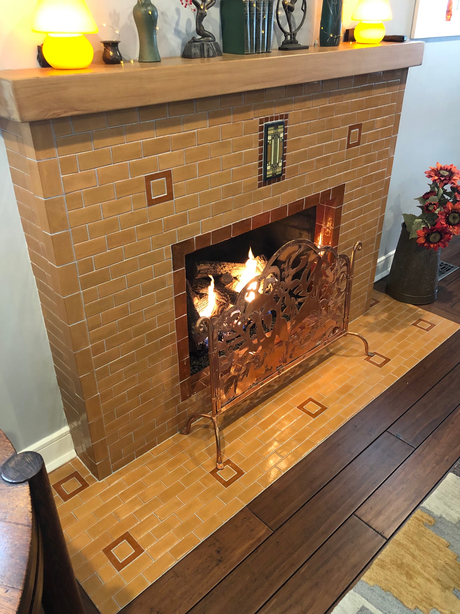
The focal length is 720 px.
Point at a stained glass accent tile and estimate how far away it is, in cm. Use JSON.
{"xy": [273, 150], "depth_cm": 240.8}
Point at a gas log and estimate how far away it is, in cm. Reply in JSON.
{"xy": [217, 269], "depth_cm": 269.3}
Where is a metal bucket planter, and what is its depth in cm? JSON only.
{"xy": [413, 272], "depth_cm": 324.7}
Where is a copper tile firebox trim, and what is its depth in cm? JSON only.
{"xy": [237, 228], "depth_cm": 243.1}
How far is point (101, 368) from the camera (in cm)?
224.2
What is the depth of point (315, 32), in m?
2.548
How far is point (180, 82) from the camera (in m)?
2.042
